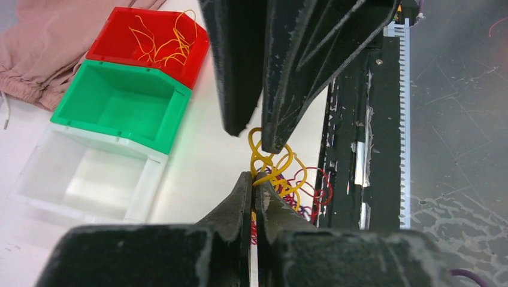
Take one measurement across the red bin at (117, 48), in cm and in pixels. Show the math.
Physical span ≈ 18.4 cm
Edge pixels: (103, 26), (204, 55)
Apparent span = √((204 − 103)² + (55 − 26)²) = 105 px
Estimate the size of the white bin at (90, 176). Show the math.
Physical span ≈ 18.5 cm
Edge pixels: (30, 157), (154, 195)
Apparent span = √((154 − 30)² + (195 − 157)²) = 130 px
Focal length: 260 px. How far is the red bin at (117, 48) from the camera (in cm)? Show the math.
Distance from the camera = focal length × physical span ÷ apparent span = 260 × 18.4 ÷ 105 = 45.6 cm
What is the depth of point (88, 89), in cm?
43.7
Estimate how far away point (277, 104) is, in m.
0.093
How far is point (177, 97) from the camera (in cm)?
42.6
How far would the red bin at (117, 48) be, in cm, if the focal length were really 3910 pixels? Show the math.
Distance from the camera = focal length × physical span ÷ apparent span = 3910 × 18.4 ÷ 105 = 685.2 cm
